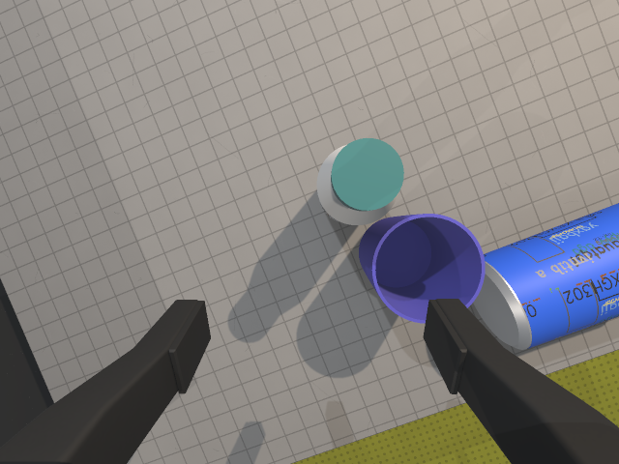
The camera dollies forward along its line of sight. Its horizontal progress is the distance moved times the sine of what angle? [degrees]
4°

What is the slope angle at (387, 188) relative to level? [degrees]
0°

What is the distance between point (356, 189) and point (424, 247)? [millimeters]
136 millimetres

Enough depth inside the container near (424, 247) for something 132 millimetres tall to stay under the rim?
No

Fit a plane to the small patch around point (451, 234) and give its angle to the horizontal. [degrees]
89°

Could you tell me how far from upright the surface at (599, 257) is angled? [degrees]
60°

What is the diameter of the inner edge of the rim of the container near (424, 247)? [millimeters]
57 millimetres

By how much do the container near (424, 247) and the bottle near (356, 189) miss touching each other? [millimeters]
8 millimetres

